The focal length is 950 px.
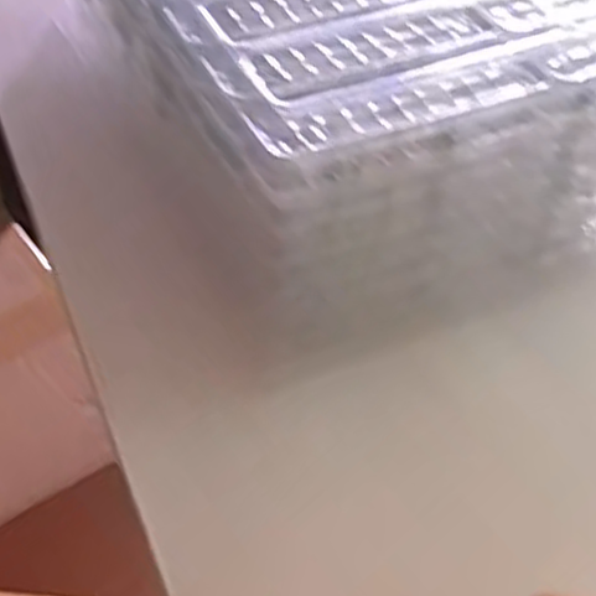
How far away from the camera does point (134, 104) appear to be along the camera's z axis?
2.026 feet

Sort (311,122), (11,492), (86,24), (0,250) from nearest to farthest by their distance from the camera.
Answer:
(311,122)
(86,24)
(11,492)
(0,250)

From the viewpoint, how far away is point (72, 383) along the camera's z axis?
81.0cm

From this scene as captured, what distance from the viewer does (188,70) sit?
53.6 centimetres

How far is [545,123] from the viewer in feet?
1.698

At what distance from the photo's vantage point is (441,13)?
1.713 feet

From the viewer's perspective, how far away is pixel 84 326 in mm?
629

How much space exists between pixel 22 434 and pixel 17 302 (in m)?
0.204

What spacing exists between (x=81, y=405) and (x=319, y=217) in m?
0.397

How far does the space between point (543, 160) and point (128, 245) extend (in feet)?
0.886

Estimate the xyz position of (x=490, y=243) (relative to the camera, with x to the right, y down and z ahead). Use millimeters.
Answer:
(112, -32, 555)

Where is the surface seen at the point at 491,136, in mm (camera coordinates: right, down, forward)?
(103, -86, 506)

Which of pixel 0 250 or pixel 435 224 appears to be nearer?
pixel 435 224

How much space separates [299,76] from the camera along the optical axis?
0.497m

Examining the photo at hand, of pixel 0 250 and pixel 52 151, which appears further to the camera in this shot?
pixel 0 250

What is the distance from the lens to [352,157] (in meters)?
0.473

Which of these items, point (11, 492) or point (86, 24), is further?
point (11, 492)

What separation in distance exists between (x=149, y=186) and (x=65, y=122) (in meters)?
0.109

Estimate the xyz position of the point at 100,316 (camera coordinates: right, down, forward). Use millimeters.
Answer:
(-130, 12, 629)

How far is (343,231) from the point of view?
504mm

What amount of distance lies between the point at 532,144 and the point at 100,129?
0.293m

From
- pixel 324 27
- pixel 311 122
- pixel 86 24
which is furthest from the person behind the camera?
pixel 86 24

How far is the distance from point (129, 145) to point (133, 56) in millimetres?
58
